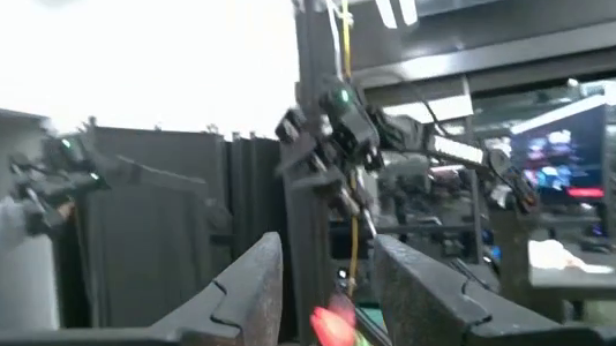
[INFO] the surface at 423,22 camera depth: 3.34 meters
[INFO] distant one of the red tulip at 333,329, the surface at 132,40: The surface at 132,40
[INFO] depth reading for the surface at 263,91: 3.43 meters
[INFO] the surface at 471,114 z-depth: 3.32 meters
[INFO] the surface at 437,232 range from camera: 3.50 meters
[INFO] camera depth of the surface at 363,8: 3.47 meters
[INFO] the surface at 32,287 range from camera: 3.10 meters
